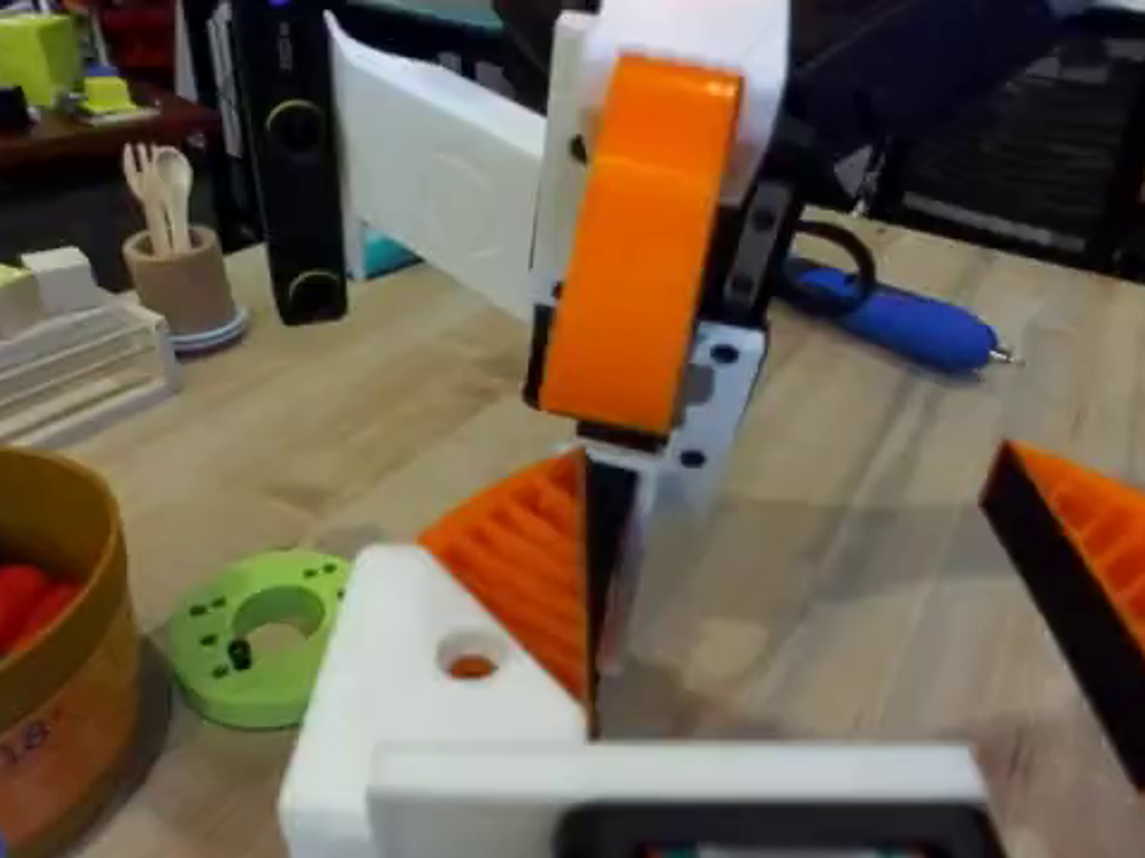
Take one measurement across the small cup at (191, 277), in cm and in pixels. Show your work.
Actual size ≈ 5.4 cm
Edges: (138, 291), (223, 269)
Apparent size = √((223 − 138)² + (291 − 269)²) = 88 px
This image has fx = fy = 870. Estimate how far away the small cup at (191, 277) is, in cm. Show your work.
Depth = focal length × actual size ÷ apparent size = 870 × 5.4 ÷ 88 = 53.4 cm
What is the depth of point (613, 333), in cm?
13.2
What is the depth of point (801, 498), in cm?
50.1
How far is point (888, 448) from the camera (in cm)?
55.2
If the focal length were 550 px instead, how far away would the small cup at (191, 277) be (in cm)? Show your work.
Depth = focal length × actual size ÷ apparent size = 550 × 5.4 ÷ 88 = 33.8 cm
